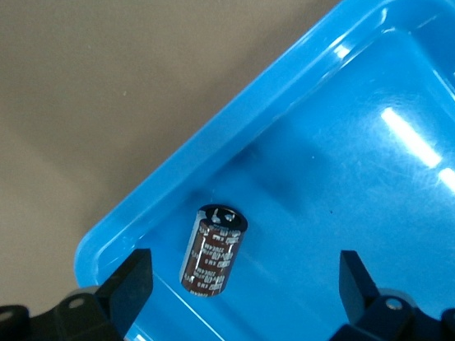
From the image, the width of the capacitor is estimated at 2.7 cm.
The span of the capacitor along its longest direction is 5.2 cm.
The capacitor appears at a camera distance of 17.4 cm.
